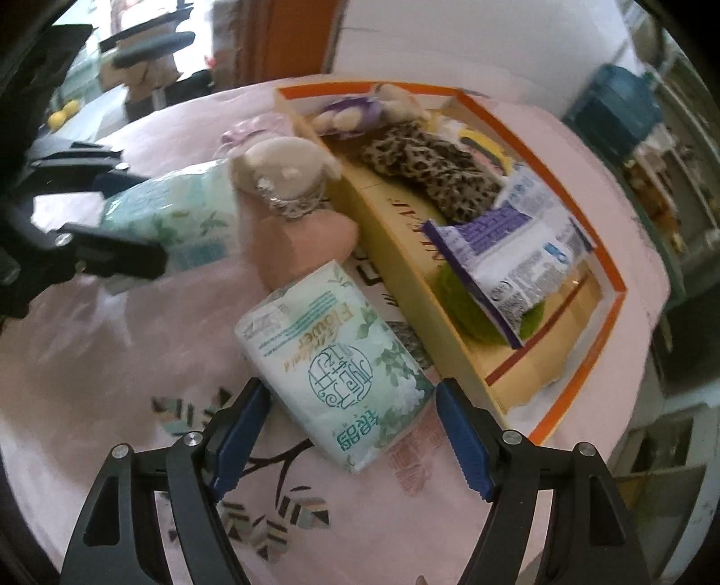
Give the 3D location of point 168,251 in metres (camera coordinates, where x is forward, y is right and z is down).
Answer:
(0.094, -0.077, -0.023)

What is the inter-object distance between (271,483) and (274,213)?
0.12 m

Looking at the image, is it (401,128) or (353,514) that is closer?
(353,514)

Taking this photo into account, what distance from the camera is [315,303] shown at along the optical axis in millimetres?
112

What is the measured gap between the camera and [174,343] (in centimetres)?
11.8

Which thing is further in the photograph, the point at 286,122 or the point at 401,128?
the point at 401,128

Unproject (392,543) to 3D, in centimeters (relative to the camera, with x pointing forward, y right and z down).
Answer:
(10.3, 1.9, 12.1)

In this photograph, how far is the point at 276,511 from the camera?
100 mm

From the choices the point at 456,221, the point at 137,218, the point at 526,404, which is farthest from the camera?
the point at 456,221

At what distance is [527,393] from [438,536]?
10.3 centimetres

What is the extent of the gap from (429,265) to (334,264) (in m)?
0.07

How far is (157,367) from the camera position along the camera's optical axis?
4.39 inches

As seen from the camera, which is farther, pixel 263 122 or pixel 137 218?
pixel 263 122

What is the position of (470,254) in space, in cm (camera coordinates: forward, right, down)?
(12.4, 5.5, -2.6)

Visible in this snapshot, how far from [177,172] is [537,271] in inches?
7.37

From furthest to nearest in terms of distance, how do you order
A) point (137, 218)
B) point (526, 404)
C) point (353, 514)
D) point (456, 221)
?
point (456, 221)
point (526, 404)
point (353, 514)
point (137, 218)

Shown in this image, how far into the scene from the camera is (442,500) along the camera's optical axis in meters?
0.12

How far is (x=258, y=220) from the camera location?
12.1 centimetres

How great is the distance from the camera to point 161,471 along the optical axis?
0.06 meters

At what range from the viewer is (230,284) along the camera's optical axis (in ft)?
0.45

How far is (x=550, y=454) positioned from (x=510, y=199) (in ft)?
0.46

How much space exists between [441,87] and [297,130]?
0.20m

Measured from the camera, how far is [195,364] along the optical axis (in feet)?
0.38
